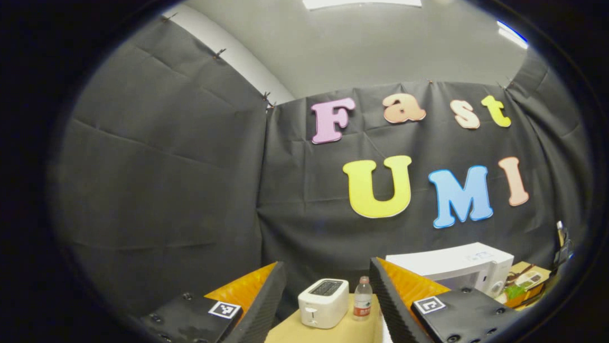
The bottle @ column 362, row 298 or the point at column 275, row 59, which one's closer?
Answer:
bottle @ column 362, row 298
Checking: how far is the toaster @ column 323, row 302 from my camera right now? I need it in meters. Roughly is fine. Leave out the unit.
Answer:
0.42
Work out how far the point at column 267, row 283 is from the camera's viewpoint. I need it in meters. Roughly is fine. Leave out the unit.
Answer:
0.10
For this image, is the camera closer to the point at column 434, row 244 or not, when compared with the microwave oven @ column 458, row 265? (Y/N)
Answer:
N
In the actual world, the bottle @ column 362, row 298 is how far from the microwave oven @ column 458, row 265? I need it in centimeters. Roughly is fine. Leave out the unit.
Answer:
35
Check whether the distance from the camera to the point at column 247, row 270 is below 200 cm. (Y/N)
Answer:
Y
